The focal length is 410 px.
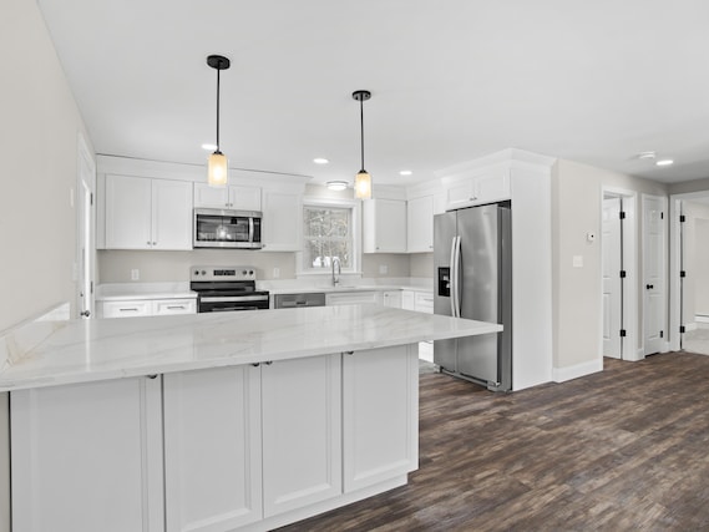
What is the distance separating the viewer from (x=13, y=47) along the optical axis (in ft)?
4.69

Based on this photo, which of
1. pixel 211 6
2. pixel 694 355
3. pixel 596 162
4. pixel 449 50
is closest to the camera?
pixel 211 6

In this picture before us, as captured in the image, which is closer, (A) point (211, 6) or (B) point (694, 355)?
(A) point (211, 6)

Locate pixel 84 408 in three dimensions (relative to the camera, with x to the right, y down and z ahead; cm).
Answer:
(-95, 50, 146)

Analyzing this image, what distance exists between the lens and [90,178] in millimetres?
3581

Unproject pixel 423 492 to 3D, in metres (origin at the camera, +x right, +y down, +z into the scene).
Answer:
(0.37, 1.22, 2.22)

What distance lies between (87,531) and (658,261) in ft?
21.0

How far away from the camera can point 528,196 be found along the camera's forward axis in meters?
4.08

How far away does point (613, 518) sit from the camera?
1.99 meters

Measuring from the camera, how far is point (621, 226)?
5161 millimetres

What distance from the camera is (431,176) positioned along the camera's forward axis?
5064 mm

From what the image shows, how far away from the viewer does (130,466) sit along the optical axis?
1.54 metres

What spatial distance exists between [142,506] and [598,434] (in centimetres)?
296

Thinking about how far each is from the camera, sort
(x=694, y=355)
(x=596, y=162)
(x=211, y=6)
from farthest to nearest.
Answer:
(x=694, y=355)
(x=596, y=162)
(x=211, y=6)

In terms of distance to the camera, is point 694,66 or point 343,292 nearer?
point 694,66

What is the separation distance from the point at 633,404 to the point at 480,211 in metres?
2.16

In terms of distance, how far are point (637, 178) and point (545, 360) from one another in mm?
2712

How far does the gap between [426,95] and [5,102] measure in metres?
2.12

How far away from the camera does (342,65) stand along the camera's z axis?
7.37ft

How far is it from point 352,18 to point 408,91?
831mm

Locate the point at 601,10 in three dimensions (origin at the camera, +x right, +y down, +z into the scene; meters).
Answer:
(1.05, -1.09, 1.77)

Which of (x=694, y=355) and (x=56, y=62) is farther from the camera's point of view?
(x=694, y=355)

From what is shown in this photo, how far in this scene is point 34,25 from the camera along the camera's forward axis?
169 cm
